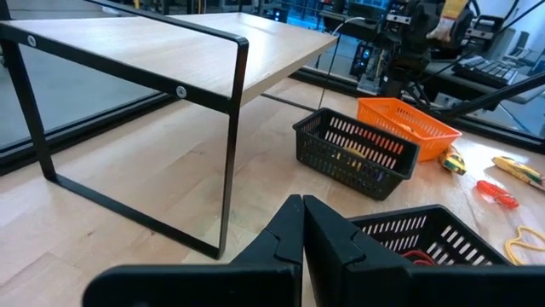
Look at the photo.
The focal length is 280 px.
Need depth of the surface at (x=249, y=218) from the camera. I need it in centimetres. Reply in plain English.
The surface at (x=249, y=218) lies at roughly 29.4 cm from the camera.
So is the surface at (x=425, y=134) further from the camera than 90 cm, would you say? (yes/no)
no
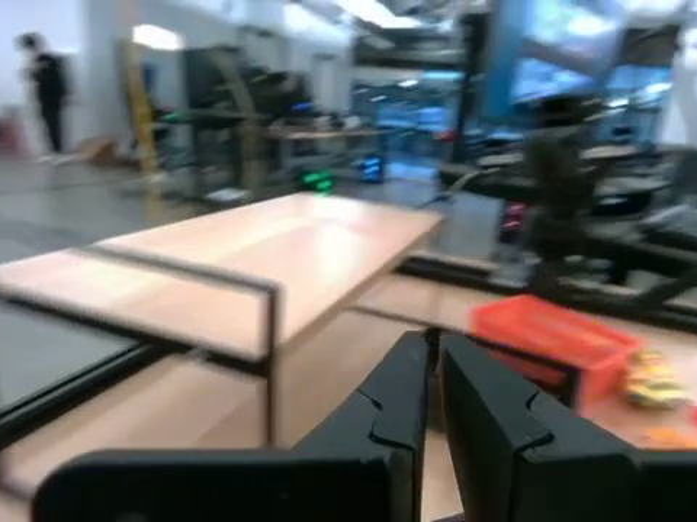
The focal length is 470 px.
Need depth of the surface at (x=39, y=90) from the camera. I need it in centimetres. Reply in plain English.
The surface at (x=39, y=90) lies at roughly 452.9 cm from the camera.
So is the surface at (x=323, y=222) further from the camera than 32 cm, would you say? (yes/no)
yes
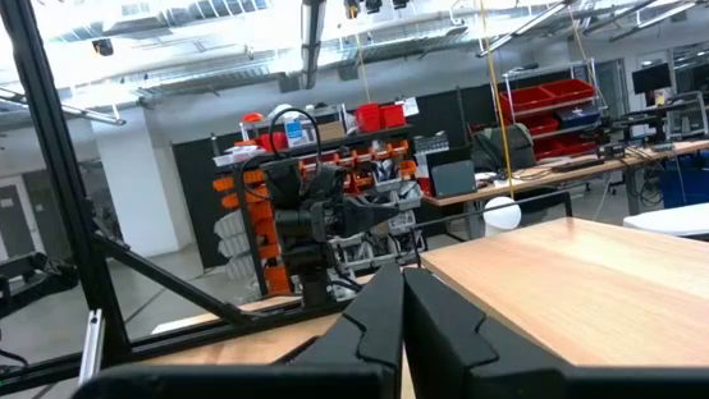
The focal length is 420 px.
Need depth of the surface at (x=357, y=31) from the camera. I need it in centimetres. Reply in plain English.
The surface at (x=357, y=31) lies at roughly 459.1 cm from the camera.
So is the surface at (x=658, y=22) further from the camera than 360 cm, would you say? (yes/no)
yes
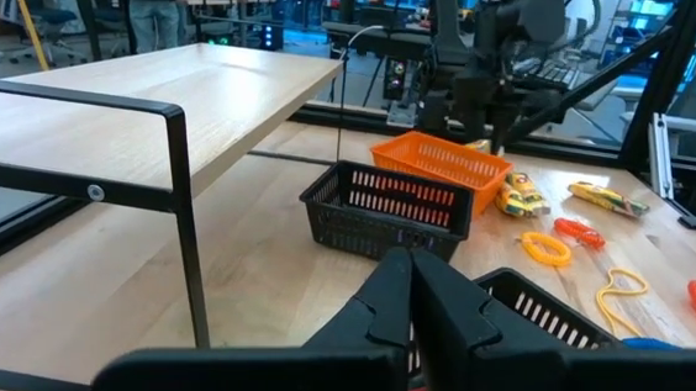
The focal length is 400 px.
Need depth of the surface at (x=241, y=246) from the camera. I need it in centimetres. Reply in plain English.
The surface at (x=241, y=246) lies at roughly 39.4 cm from the camera.
So is the surface at (x=57, y=336) further from the camera than 10 cm, would you say? (yes/no)
yes
